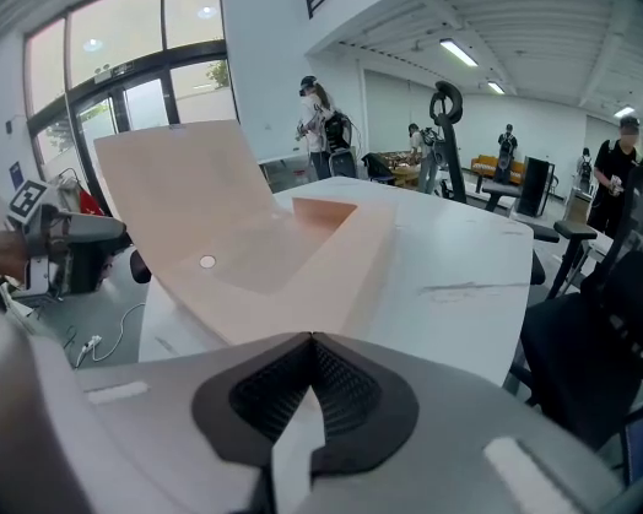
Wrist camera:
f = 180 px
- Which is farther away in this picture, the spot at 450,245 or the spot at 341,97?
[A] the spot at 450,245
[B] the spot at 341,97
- [B]
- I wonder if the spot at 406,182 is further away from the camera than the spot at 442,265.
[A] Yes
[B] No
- [A]
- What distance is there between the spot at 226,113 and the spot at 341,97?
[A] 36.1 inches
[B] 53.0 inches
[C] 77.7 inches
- [C]
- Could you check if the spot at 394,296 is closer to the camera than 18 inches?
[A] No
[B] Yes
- [B]
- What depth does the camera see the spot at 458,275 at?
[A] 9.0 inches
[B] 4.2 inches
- [A]
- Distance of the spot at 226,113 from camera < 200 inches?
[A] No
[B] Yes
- [B]
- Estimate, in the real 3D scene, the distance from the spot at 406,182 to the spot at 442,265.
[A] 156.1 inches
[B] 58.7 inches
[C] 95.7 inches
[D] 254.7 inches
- [A]
